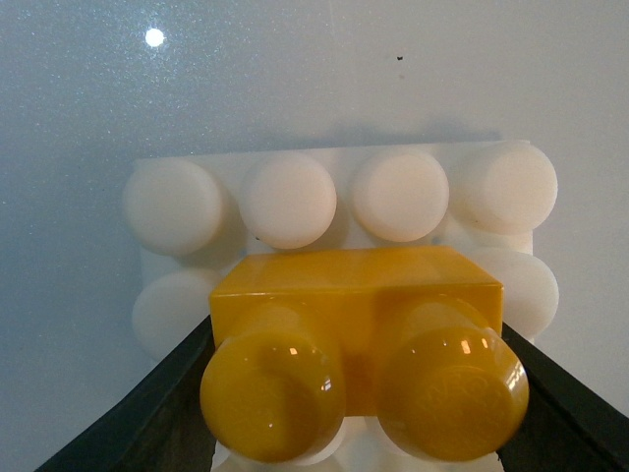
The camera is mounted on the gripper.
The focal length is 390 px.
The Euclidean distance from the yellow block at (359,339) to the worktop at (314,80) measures 3 inches.
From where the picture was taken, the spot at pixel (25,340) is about 5 inches away.
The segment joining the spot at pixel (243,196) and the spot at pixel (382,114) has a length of 2 inches.
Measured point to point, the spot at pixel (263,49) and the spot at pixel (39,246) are 4 inches apart.
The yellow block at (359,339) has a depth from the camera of 3 inches.
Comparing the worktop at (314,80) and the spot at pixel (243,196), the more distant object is the worktop at (314,80).
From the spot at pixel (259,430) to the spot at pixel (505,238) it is 3 inches.
